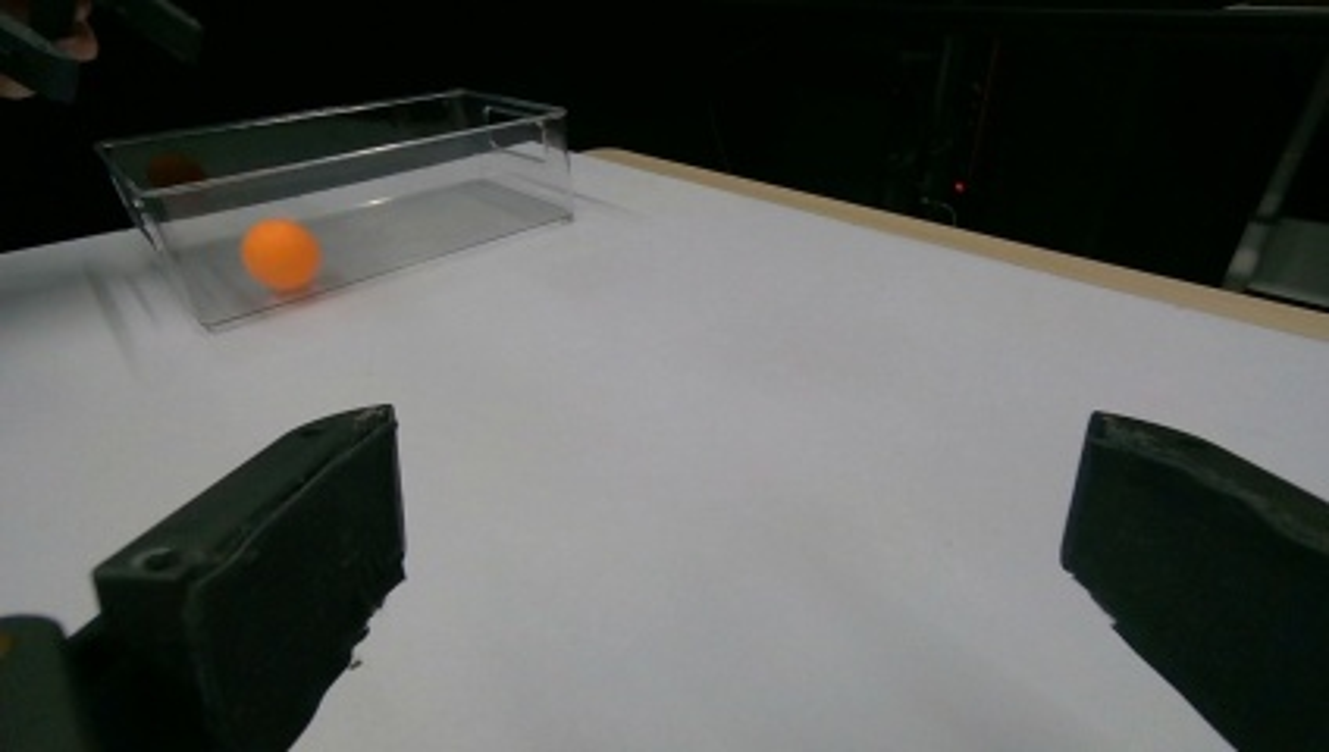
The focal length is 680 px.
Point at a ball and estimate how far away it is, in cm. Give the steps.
Pixel: (286, 255)
Endpoints: (282, 220), (282, 292)
Span in pixels = 292 - 220 = 72 px
True span ≈ 4.1 cm
Distance = focal length · true span / span in pixels = 680 · 4.1 / 72 = 38.7 cm
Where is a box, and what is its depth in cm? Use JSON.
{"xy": [390, 148], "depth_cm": 38.3}
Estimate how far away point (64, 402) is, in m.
0.315
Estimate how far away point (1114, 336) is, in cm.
33.3
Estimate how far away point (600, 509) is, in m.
0.243
